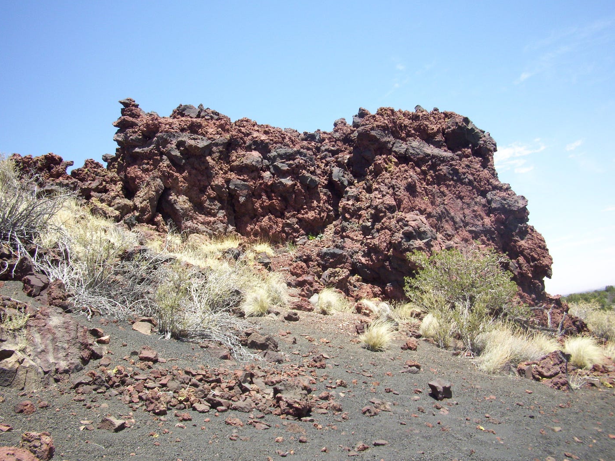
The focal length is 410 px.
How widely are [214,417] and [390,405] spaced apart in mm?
2040

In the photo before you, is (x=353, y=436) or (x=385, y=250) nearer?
(x=353, y=436)

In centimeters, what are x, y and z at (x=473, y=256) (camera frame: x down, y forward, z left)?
(59, 937, -377)

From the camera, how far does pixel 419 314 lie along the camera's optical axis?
8951 millimetres

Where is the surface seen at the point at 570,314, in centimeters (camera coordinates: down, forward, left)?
(216, 1064, -677)

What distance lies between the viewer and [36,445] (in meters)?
2.86

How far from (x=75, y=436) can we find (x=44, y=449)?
425 mm

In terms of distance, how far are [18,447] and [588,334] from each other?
1182 cm

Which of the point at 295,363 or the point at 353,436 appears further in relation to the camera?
the point at 295,363

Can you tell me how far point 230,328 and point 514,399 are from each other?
4.19m

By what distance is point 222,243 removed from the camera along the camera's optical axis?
449 inches

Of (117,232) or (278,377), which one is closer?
(278,377)

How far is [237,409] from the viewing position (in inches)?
167

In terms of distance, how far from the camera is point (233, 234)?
38.6 ft

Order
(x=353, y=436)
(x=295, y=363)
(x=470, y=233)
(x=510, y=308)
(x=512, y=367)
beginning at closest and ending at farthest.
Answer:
(x=353, y=436)
(x=295, y=363)
(x=512, y=367)
(x=510, y=308)
(x=470, y=233)

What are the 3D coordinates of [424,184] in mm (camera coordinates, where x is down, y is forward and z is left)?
(-1222, 10871, -3079)

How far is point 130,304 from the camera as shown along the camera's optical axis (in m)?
6.49

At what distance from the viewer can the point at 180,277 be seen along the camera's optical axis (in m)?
7.12

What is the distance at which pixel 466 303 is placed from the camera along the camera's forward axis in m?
7.97

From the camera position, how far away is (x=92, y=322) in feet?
18.0

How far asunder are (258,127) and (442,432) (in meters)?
10.6

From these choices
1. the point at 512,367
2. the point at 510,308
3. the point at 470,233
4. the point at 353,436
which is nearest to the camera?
the point at 353,436

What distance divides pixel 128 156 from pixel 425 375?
32.8 ft
